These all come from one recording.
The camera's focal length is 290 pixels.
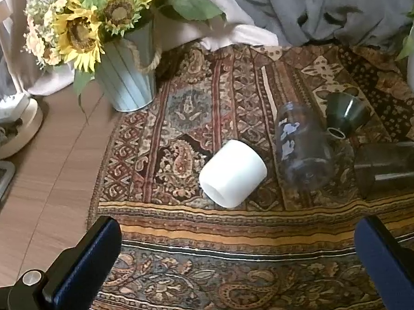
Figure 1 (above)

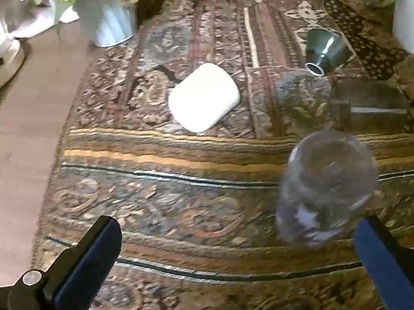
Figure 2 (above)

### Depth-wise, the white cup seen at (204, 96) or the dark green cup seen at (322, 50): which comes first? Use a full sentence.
Of the two, the white cup seen at (204, 96) and the dark green cup seen at (322, 50), the one nearest the camera is the white cup.

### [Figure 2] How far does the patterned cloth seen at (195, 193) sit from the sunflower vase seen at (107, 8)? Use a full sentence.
The distance of the sunflower vase seen at (107, 8) from the patterned cloth seen at (195, 193) is about 0.354 m.

